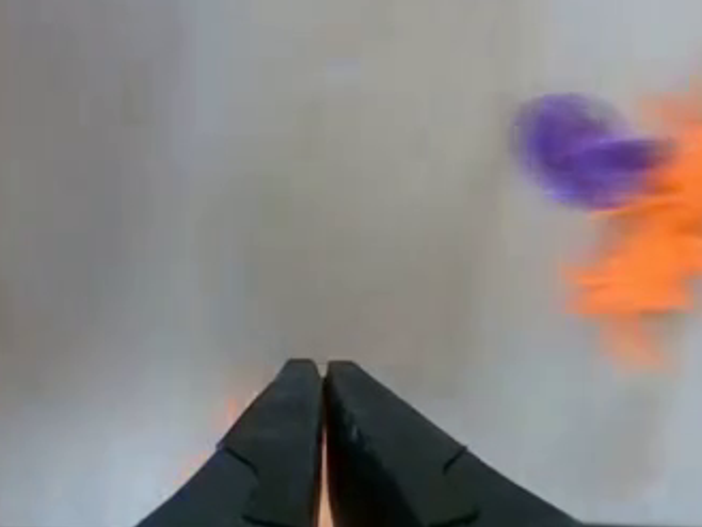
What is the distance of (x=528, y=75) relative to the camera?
118 millimetres

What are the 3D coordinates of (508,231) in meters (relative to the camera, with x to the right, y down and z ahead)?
(0.027, -0.005, 0.123)

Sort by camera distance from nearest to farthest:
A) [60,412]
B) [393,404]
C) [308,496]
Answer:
[308,496]
[393,404]
[60,412]

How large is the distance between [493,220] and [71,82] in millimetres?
72

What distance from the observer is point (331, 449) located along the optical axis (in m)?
0.089

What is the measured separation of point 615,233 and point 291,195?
5.8 cm

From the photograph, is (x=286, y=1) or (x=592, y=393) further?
(x=592, y=393)

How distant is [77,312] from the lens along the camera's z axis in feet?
0.351

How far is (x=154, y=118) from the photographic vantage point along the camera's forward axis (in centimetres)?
10.5

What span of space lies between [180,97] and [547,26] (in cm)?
6.0

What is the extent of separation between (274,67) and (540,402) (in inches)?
3.00

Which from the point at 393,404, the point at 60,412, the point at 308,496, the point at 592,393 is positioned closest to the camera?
the point at 308,496

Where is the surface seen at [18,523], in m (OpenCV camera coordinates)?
(-0.057, 0.045, 0.111)

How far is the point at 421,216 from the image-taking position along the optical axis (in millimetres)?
118

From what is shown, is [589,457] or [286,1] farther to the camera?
[589,457]

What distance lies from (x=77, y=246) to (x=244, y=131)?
0.032 metres

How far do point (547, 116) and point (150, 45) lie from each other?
0.216ft

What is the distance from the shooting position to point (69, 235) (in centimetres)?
10.5

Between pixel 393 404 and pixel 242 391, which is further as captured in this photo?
pixel 242 391

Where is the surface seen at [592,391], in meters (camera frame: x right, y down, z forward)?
(0.044, 0.024, 0.133)

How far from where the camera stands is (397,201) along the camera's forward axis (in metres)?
0.117

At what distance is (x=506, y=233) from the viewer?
123 millimetres

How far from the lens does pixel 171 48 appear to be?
0.103 metres
